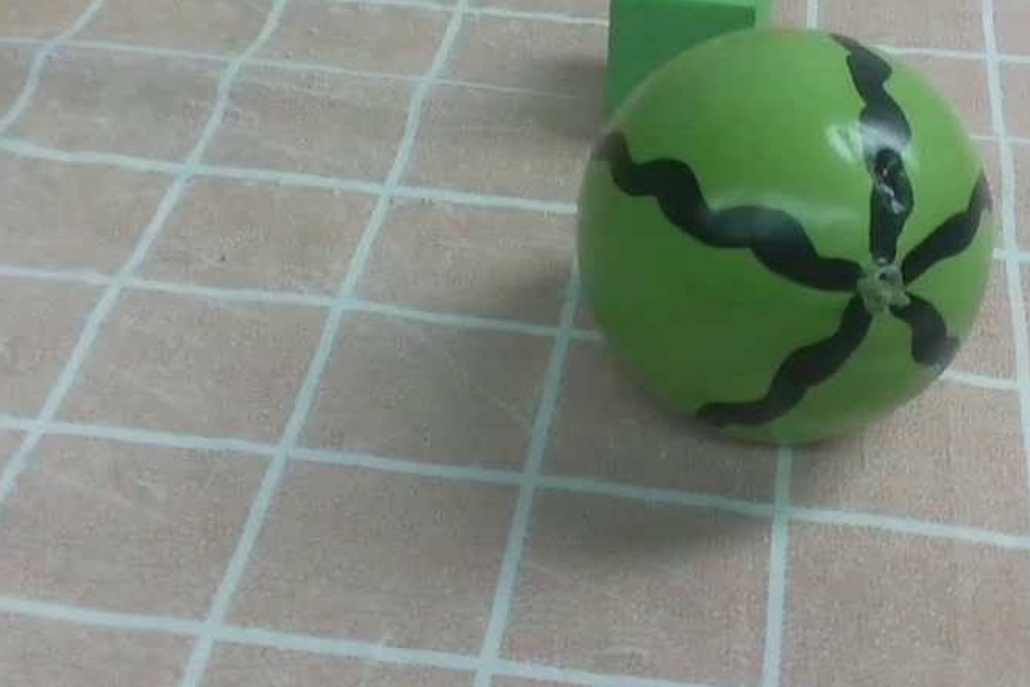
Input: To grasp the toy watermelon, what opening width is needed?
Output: 7.4cm
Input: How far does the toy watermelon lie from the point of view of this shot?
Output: 23.3cm
